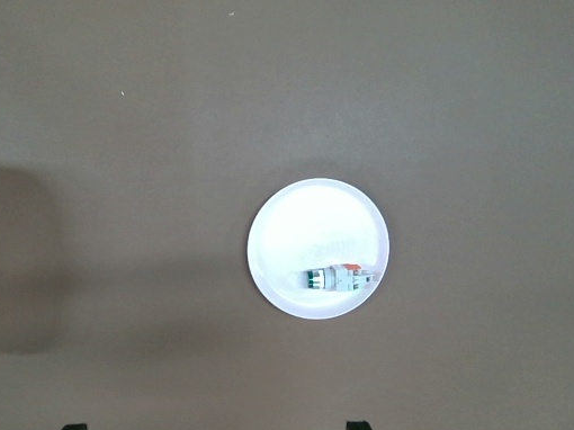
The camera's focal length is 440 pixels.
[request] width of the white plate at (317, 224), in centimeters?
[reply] 18.7 cm
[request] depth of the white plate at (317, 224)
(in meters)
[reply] 0.576 m
